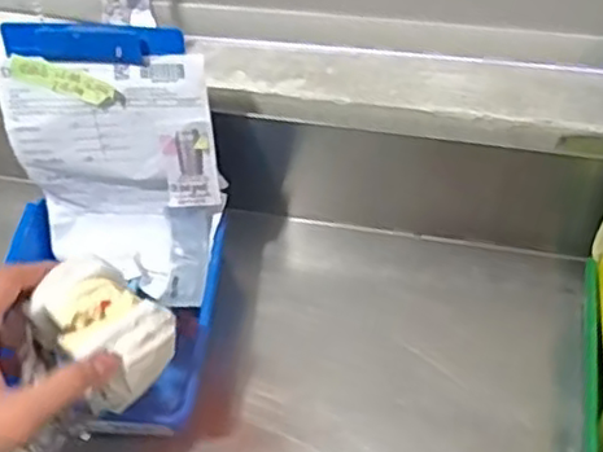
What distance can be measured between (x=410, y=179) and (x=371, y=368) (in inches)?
6.81

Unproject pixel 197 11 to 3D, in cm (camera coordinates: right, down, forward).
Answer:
(-7.7, -16.1, 58.6)

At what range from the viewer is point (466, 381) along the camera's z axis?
562 mm

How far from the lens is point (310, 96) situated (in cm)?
59.0

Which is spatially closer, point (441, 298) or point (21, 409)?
point (21, 409)

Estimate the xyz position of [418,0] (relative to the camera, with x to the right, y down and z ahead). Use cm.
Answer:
(8.4, -16.3, 56.1)

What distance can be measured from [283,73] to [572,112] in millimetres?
217

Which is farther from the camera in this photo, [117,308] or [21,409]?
[117,308]

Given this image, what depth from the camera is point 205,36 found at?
2.004 ft

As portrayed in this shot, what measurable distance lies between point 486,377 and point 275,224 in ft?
0.705

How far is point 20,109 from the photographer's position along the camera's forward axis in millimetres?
547

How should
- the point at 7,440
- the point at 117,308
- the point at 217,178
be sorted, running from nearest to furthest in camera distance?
the point at 7,440, the point at 117,308, the point at 217,178

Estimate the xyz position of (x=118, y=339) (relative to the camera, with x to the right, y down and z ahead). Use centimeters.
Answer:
(-10.7, 6.7, 46.4)

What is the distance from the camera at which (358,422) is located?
0.555m

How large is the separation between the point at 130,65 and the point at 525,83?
28.7 cm

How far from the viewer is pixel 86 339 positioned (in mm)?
462

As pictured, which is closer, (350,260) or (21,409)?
(21,409)

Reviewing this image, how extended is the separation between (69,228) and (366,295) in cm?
23.7

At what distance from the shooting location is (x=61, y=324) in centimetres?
47.3

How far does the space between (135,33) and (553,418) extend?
1.331 feet

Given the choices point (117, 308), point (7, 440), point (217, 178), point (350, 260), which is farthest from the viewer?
point (350, 260)

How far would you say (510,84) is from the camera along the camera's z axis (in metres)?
0.579

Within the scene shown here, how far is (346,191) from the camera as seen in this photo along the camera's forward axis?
2.182 feet
